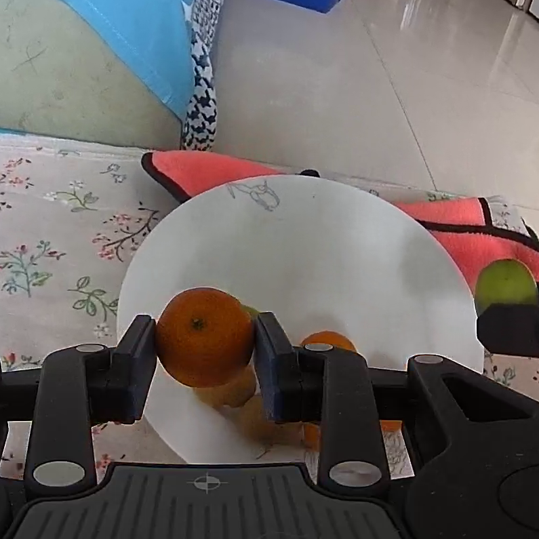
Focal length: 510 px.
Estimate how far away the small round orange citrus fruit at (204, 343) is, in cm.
14.8
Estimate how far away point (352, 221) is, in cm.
31.6
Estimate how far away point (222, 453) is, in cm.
21.2
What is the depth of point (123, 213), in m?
0.337
